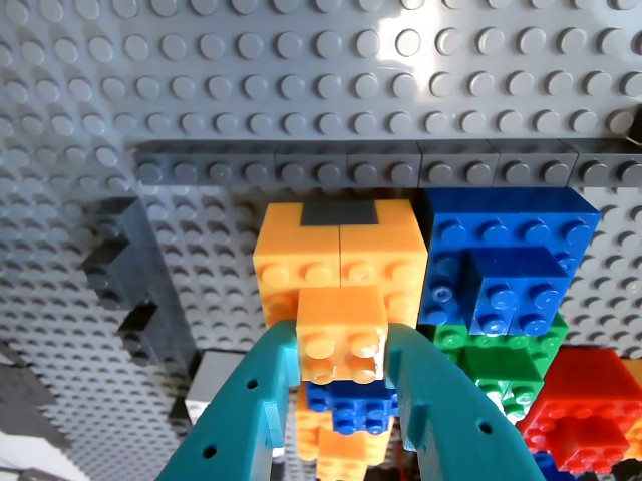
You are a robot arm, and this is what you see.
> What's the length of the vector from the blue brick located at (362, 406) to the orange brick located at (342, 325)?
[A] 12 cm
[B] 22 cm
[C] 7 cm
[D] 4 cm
D
